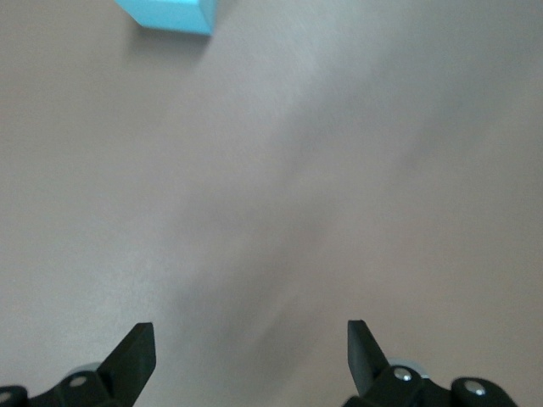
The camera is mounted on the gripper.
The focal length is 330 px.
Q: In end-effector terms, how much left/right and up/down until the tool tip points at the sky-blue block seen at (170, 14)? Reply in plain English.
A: For a straight-on approach to the sky-blue block seen at (170, 14), shift the end effector 61 millimeters left and 184 millimeters up.
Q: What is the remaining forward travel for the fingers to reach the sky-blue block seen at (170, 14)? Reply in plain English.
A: Projected onto the approach axis, the distance from the fingertips to the sky-blue block seen at (170, 14) comes to 87 millimeters.
